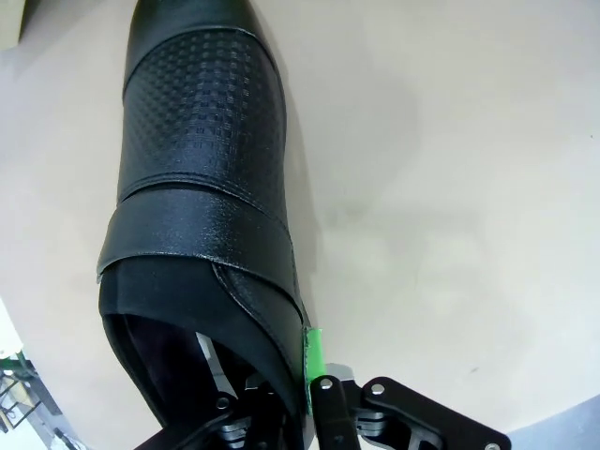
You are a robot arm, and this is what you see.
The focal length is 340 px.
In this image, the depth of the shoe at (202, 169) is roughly 0.099 m.
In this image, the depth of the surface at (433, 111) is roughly 0.147 m.
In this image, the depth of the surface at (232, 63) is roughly 0.117 m.
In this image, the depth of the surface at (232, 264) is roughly 0.089 m.
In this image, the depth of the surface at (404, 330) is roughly 0.185 m.
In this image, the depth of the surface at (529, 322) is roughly 0.159 m.
